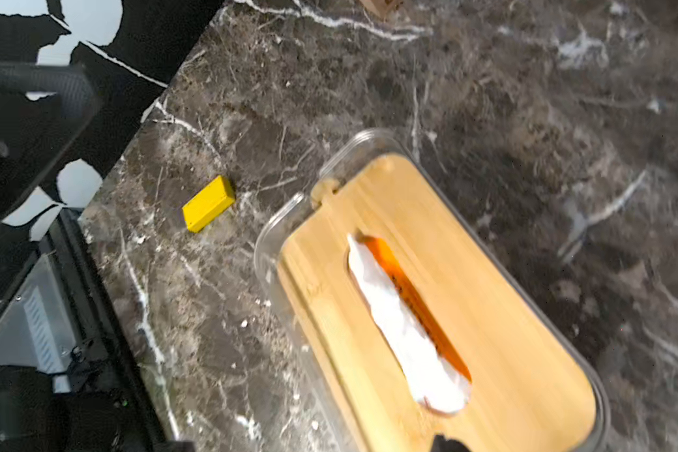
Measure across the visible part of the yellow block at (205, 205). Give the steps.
True size ≈ 6.4 cm
Endpoints: (186, 223), (231, 184)
Size in pixels = √((231 − 186)² + (223 − 184)²) = 60 px
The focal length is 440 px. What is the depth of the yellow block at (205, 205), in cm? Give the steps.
Depth = focal length × true size / size in pixels = 440 × 6.4 / 60 = 46.9 cm
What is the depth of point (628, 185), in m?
0.275
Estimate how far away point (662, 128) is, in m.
0.273
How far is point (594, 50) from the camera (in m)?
0.306
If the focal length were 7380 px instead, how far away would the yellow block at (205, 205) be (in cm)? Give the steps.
Depth = focal length × true size / size in pixels = 7380 × 6.4 / 60 = 787.2 cm
